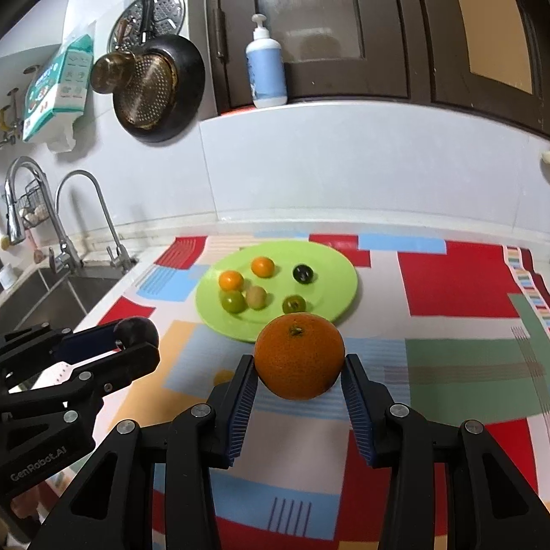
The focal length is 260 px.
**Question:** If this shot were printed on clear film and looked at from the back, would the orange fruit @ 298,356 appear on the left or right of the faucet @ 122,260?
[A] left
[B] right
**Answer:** A

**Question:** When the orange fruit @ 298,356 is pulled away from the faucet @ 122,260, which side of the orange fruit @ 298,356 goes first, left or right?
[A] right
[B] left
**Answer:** A

